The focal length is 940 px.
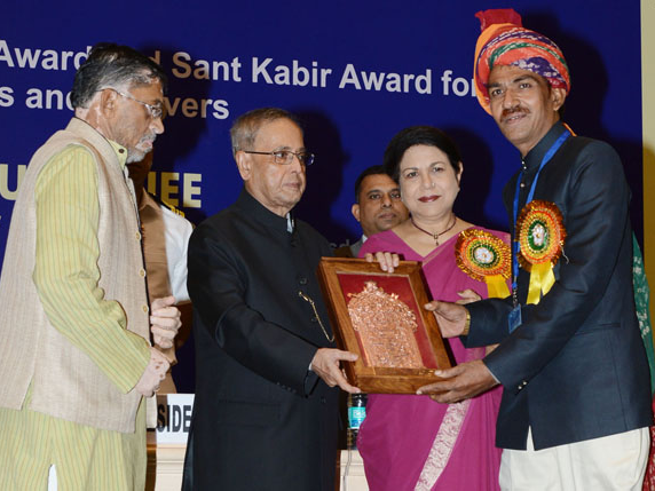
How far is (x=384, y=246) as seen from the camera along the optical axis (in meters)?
3.55

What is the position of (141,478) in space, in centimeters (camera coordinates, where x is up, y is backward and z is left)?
(-67, -271, 54)

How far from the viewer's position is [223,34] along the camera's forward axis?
5.90 metres

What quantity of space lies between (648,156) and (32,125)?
4.09 m

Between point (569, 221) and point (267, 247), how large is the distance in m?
1.06

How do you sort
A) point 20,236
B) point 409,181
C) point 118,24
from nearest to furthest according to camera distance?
1. point 20,236
2. point 409,181
3. point 118,24

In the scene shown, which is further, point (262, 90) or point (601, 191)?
point (262, 90)

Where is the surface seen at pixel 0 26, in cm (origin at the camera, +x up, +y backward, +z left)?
(129, -555, 193)

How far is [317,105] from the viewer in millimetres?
6058

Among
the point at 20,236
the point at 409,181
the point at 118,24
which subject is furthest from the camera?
the point at 118,24

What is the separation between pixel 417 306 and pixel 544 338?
58cm

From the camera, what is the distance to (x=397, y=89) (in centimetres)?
615

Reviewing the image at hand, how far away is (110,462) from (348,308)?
888mm

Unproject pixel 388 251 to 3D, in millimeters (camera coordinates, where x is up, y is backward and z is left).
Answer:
(-22, -3534, -231)

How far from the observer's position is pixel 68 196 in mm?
2463

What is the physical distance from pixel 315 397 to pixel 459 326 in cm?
54

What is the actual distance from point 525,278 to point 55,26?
12.6ft

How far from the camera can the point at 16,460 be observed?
7.98 ft

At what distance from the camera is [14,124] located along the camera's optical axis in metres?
5.55

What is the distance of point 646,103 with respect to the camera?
6.53m

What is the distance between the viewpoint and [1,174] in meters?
5.48

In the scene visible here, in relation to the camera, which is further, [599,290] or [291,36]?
[291,36]
